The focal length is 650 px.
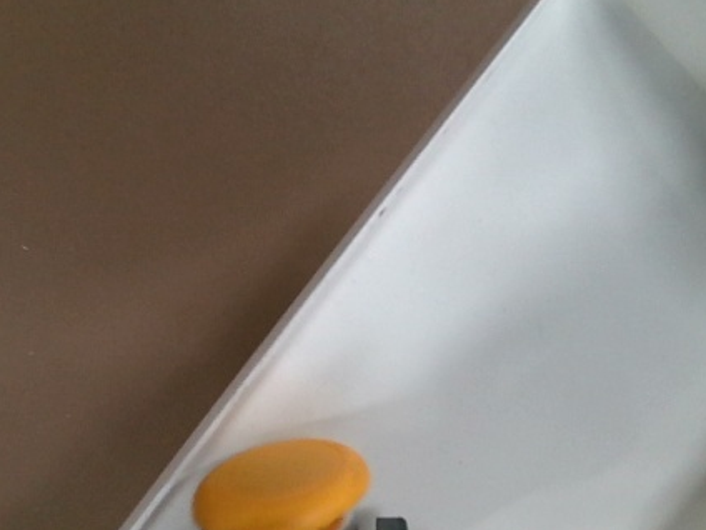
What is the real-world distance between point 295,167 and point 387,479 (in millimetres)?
230

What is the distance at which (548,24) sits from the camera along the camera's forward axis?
0.160m

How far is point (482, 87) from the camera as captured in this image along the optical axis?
0.522 ft

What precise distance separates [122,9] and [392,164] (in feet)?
0.538

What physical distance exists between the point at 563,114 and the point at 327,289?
0.074 meters

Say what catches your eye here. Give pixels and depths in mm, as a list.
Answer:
- drawer (591, 382): 177 mm
- button (283, 497): 136 mm

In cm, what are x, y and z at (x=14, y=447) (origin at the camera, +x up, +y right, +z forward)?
(-10.6, -19.7, 36.4)

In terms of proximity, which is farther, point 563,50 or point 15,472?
point 15,472

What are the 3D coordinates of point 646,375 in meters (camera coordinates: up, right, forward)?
(-0.031, 0.083, 0.179)

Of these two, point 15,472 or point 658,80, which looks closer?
point 658,80

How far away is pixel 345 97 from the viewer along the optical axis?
366 mm

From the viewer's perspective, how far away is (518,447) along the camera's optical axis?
6.94 inches

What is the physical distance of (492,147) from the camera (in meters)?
0.163

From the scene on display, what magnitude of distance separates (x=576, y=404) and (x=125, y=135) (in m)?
0.275

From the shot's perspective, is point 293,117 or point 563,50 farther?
point 293,117

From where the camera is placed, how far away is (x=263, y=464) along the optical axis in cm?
15.0

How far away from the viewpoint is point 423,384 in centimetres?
16.9

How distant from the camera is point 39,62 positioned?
0.339m
